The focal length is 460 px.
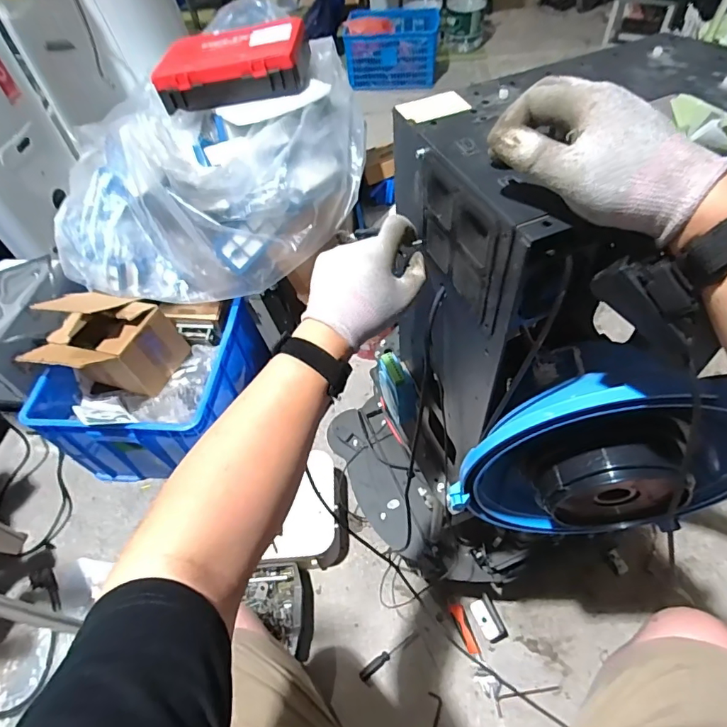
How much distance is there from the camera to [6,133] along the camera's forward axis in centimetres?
141.1

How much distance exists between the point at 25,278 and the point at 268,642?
1.137m

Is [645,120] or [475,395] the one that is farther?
[475,395]

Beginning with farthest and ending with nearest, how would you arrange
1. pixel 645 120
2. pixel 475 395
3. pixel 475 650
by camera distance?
pixel 475 650
pixel 475 395
pixel 645 120

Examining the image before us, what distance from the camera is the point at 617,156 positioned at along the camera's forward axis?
0.270 meters

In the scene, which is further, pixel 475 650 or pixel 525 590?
pixel 525 590

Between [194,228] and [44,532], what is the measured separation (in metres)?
0.847

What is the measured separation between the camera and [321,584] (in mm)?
1025

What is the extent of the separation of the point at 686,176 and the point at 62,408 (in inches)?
51.28

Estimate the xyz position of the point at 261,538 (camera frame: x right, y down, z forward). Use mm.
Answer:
(-80, 137, 363)

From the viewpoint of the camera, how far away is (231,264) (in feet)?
3.529

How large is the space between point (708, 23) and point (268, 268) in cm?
213.0

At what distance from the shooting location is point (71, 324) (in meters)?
1.069

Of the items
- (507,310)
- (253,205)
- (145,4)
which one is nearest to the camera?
(507,310)

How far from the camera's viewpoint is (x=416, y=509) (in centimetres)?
93.1

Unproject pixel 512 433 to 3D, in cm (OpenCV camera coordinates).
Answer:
(14.2, 6.6, 43.9)

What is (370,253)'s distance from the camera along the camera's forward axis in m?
0.433

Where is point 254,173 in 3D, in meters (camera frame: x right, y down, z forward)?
(-0.244, -0.424, 1.028)

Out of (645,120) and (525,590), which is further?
(525,590)

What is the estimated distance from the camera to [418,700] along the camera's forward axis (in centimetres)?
88.1

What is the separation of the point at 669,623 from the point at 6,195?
188.4cm

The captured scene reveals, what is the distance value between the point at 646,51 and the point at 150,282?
1052 millimetres

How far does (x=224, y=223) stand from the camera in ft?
3.425
